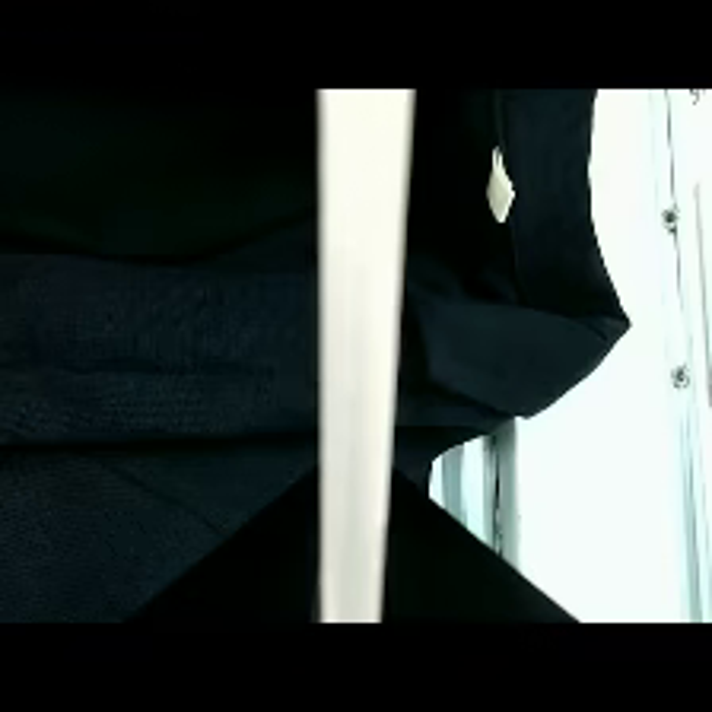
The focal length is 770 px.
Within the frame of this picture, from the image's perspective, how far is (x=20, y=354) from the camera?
19.4 cm

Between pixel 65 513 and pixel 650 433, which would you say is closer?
pixel 65 513

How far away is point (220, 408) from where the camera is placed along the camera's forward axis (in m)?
0.204

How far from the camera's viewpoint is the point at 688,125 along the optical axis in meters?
0.326

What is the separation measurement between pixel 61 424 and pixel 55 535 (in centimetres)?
3.3

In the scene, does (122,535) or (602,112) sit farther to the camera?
(602,112)

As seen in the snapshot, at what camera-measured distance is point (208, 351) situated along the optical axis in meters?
0.203

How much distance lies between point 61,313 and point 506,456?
175mm

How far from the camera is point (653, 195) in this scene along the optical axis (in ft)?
1.056

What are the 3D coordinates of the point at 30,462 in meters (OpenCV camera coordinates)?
(-0.080, 0.025, 0.203)

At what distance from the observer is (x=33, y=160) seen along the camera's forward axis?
0.207 metres

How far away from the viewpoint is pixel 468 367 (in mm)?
229

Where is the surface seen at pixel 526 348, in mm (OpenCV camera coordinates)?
(60, -6, 236)

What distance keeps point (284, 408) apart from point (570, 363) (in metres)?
0.097

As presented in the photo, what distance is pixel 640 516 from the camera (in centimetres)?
30.7

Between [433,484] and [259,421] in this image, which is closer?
[259,421]

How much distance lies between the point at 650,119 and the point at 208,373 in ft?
0.770

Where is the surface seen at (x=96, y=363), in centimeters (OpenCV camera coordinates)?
(-6.1, -0.1, 19.7)

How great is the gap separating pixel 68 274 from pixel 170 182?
4.1 centimetres

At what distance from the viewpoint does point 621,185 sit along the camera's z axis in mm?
319

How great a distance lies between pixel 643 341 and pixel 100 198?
0.220m
